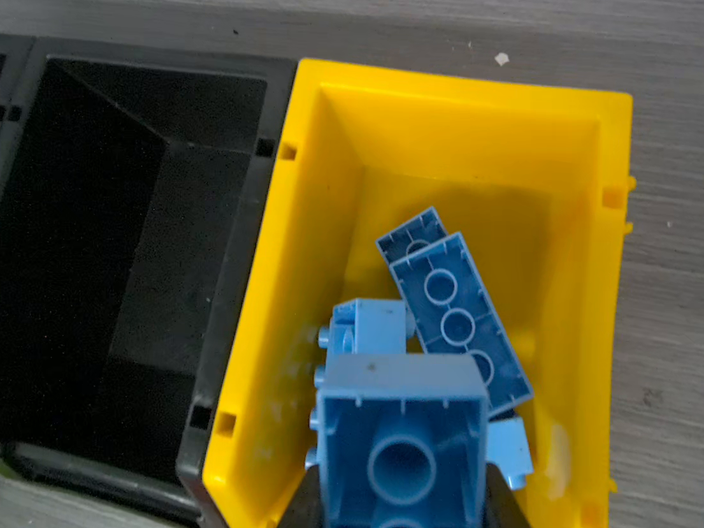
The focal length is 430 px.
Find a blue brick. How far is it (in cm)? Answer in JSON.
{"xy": [410, 234], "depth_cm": 20.0}
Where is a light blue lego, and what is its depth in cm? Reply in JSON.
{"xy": [401, 407], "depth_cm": 7.9}
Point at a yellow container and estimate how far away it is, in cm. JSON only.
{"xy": [393, 142], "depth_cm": 19.3}
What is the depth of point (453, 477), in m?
0.078
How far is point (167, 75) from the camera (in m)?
0.176
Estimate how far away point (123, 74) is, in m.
0.183
